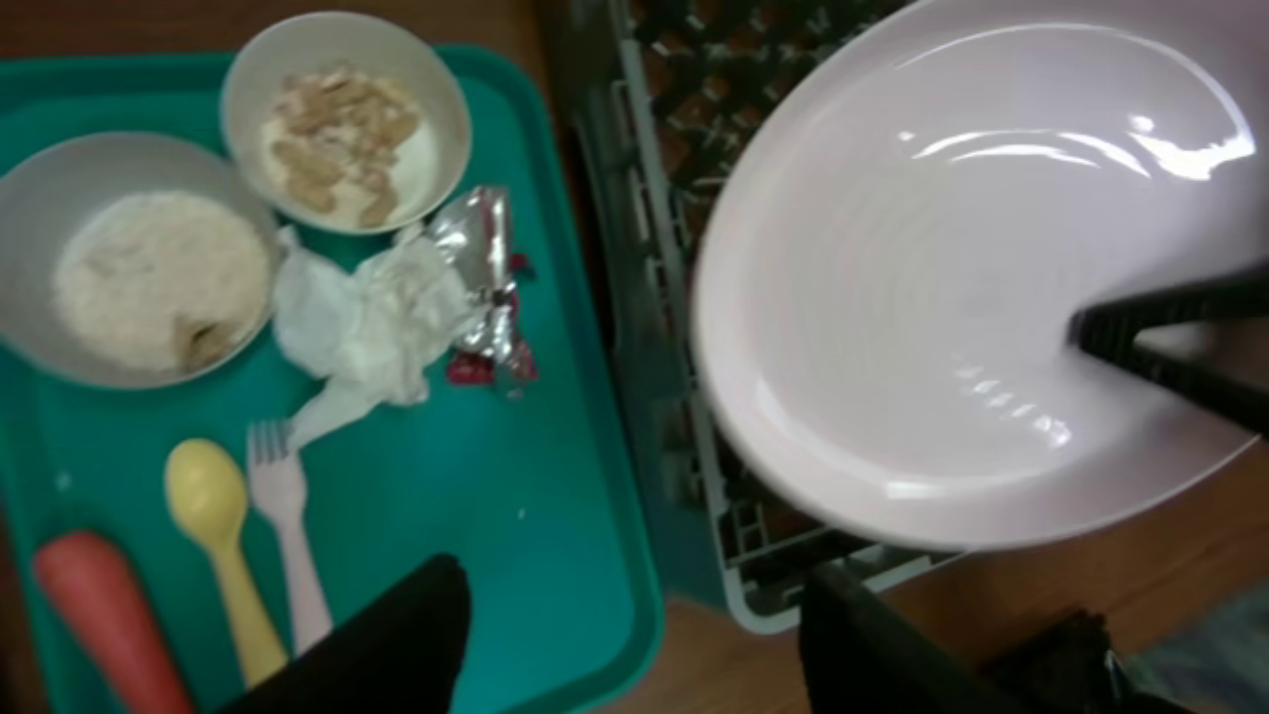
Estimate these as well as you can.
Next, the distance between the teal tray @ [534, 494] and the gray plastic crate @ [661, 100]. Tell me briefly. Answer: approx 27.7 cm
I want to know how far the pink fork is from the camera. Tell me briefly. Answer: Close to 34.1 cm.
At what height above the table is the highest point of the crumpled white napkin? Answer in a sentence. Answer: It reaches 4.1 cm.
